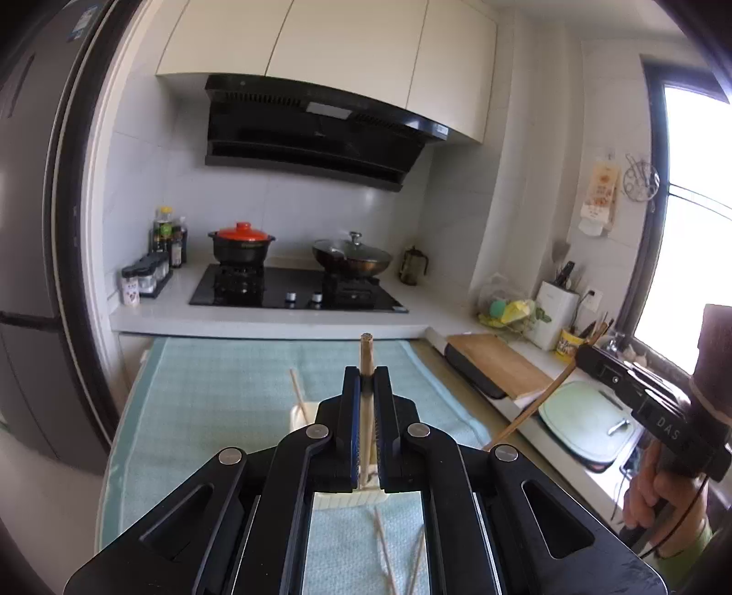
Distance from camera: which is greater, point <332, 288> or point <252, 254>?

point <332, 288>

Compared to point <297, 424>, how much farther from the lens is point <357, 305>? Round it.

62 centimeters

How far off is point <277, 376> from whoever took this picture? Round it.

64 centimeters

